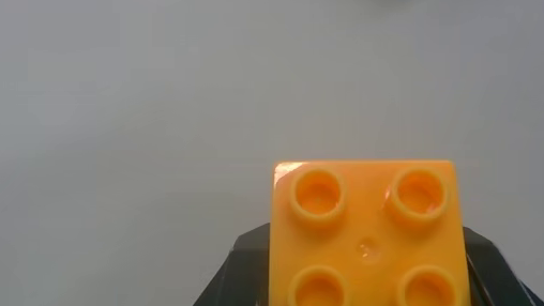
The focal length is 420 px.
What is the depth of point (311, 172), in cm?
7.4
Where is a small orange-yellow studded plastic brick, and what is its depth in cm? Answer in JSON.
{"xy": [369, 275], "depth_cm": 7.1}
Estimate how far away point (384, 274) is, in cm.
7.1
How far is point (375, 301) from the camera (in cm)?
7.0
